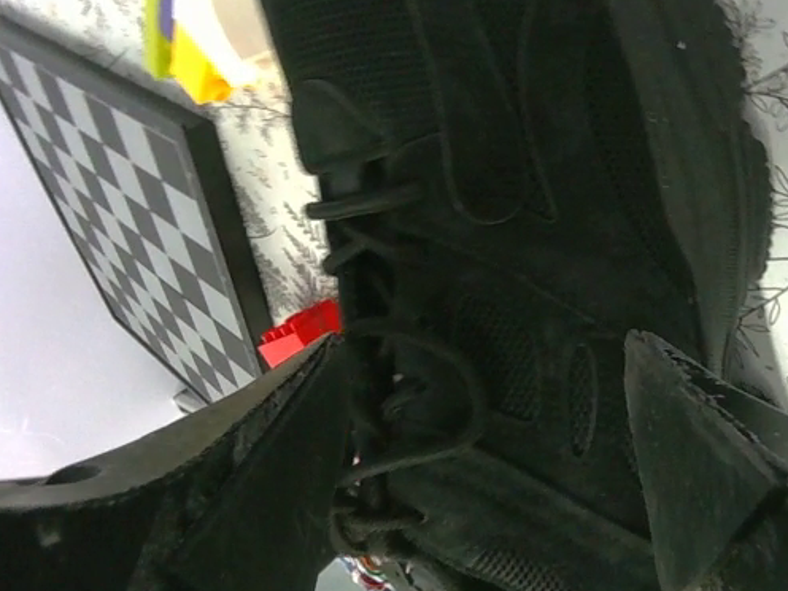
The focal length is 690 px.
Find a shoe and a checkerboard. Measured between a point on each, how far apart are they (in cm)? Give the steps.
Shoe: at (533, 156), depth ≈ 15.0 cm
Checkerboard: at (121, 148), depth ≈ 40.8 cm
Gap across the image ≈ 23.4 cm
Depth gap = 40.8 - 15.0 = 25.8 cm
Distance = √(gap across the image² + depth gap²) = √(23.4² + 25.8²) = 34.8 cm
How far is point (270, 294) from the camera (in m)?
0.423
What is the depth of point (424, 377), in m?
0.163
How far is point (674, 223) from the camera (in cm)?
14.9
